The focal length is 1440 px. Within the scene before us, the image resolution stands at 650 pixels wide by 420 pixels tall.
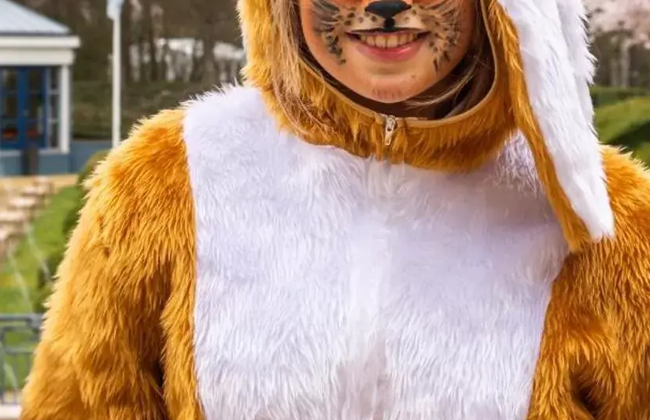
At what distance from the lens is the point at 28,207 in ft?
57.1

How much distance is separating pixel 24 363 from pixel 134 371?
11.4m

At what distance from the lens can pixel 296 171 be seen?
1374 mm

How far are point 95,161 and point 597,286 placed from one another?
64 cm

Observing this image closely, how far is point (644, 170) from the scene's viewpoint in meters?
1.41

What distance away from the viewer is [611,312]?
1.32 m

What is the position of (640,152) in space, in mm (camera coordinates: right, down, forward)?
(3318, -599, 15043)

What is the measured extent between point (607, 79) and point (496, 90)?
67.1ft

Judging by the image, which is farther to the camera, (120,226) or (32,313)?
(32,313)

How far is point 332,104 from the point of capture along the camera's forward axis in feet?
4.49

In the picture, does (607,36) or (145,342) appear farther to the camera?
(607,36)

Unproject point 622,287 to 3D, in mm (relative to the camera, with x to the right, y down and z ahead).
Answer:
(275, 72, 1328)

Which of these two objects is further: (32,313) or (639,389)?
(32,313)

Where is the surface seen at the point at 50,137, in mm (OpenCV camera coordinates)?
(-3776, -1010, 20026)

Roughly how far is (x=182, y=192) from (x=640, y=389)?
47 cm

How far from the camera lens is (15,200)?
57.7 feet

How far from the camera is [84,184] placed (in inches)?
59.7

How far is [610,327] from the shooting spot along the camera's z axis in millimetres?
1317

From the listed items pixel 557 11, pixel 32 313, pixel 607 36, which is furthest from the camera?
pixel 607 36

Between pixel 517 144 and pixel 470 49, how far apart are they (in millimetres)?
103

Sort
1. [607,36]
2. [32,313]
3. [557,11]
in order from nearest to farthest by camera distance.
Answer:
[557,11]
[32,313]
[607,36]

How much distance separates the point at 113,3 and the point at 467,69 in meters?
16.8

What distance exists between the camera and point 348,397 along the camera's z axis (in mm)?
1317
